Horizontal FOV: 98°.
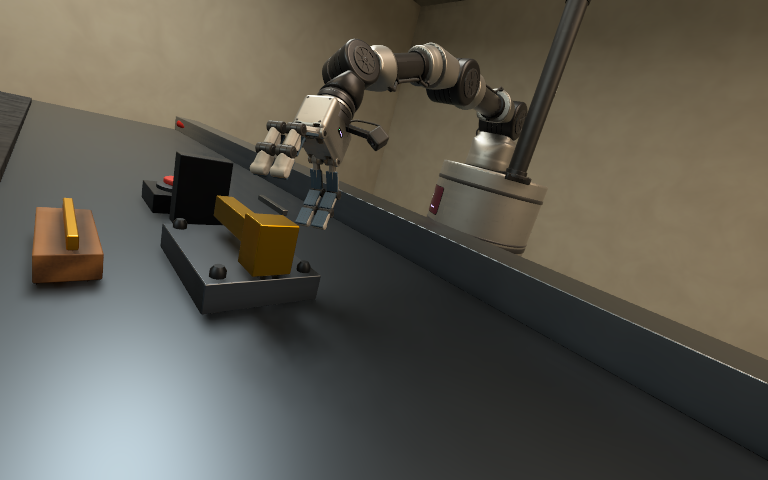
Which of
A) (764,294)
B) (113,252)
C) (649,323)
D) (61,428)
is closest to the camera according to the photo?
(61,428)

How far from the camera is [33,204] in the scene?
0.570 metres

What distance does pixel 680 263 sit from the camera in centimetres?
345.1

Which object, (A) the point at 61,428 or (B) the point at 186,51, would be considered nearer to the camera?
(A) the point at 61,428

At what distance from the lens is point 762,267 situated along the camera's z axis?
10.023 ft

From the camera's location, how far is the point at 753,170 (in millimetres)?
3097

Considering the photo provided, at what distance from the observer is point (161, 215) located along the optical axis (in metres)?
0.678

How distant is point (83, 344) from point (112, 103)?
4.596 metres

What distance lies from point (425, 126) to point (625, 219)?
10.884ft

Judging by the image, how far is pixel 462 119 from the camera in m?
5.278

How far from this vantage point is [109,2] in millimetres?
3395

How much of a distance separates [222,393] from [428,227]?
599 mm

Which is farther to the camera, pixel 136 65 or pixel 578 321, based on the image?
pixel 136 65

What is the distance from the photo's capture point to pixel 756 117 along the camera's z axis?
10.125ft

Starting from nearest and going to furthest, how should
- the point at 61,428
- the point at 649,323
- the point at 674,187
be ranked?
the point at 61,428 → the point at 649,323 → the point at 674,187

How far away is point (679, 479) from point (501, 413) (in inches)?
7.20

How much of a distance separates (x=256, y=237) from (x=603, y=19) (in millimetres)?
5149

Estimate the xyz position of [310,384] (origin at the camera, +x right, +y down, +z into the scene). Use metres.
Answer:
(-0.073, 0.144, 0.336)

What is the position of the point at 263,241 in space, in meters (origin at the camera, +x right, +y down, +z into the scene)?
(-0.149, 0.002, 0.417)

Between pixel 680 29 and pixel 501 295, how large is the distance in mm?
4576

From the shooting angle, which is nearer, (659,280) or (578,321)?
(578,321)

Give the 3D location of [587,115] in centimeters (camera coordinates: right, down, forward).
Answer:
(244.8, -149.8, 405.4)

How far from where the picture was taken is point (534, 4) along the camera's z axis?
177.35 inches
